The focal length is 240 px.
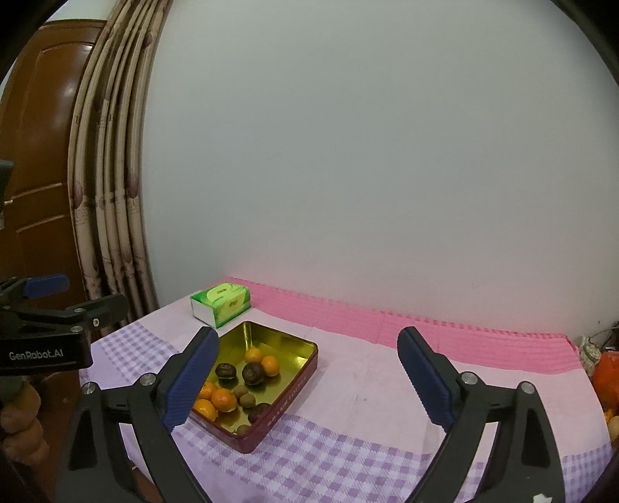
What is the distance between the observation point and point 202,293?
56.5 centimetres

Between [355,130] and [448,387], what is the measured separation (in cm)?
58.9

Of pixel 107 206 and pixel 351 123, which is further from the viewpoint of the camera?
pixel 107 206

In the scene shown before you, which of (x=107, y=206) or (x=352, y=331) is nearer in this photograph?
(x=352, y=331)

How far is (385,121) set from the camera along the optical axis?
0.48 metres

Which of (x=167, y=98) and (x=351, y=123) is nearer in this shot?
(x=351, y=123)

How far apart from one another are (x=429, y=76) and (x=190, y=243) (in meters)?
1.01

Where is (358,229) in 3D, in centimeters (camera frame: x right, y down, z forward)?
(12.6, -8.5, 59.2)

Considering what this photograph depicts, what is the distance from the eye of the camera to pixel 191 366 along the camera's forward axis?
0.08 meters

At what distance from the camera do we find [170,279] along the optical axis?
1.05 metres

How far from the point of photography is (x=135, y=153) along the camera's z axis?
902 mm

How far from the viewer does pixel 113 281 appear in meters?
0.92

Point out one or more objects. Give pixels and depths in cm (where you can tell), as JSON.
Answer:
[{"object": "green tissue box", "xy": [221, 304], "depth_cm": 53.0}, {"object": "wooden door", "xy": [35, 155]}, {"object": "purple checked cloth", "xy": [348, 457], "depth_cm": 23.8}]

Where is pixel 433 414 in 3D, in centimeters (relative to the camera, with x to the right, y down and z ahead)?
(4.7, 5.7, 6.7)

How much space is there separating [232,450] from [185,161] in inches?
37.20

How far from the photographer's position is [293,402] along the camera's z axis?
0.34 m

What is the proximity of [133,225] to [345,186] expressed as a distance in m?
1.10

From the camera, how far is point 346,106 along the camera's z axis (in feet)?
1.65
